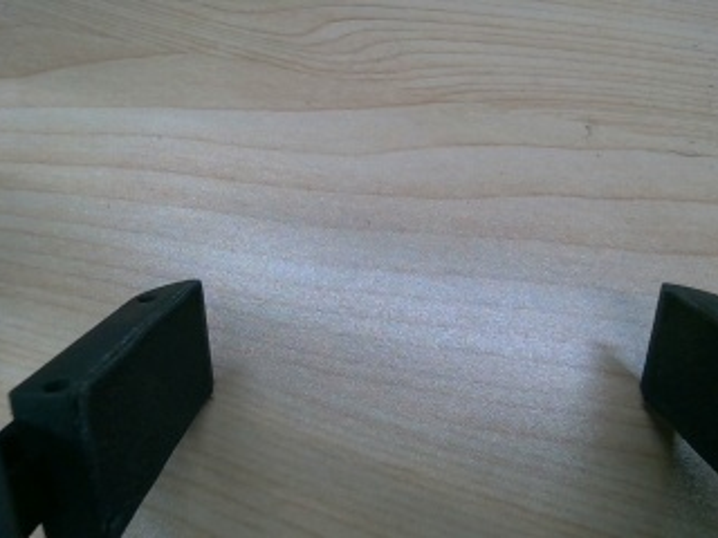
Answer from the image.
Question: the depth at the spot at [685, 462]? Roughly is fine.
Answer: 3 inches

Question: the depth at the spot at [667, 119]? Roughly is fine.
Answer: 5 inches

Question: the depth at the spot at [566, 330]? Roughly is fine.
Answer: 4 inches

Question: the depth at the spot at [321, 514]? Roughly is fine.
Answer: 3 inches

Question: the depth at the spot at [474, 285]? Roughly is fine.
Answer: 4 inches

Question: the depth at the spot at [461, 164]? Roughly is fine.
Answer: 5 inches

